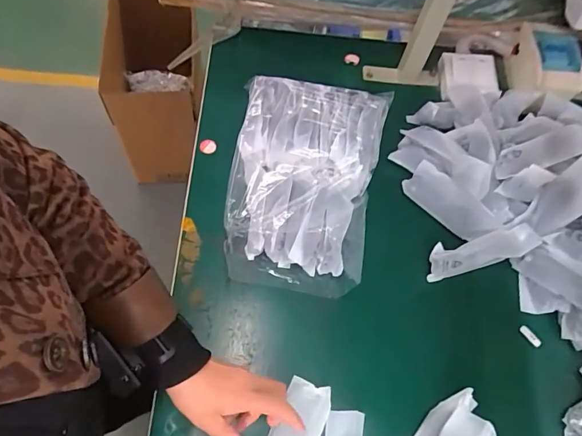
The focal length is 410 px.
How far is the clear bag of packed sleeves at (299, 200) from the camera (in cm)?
55.7
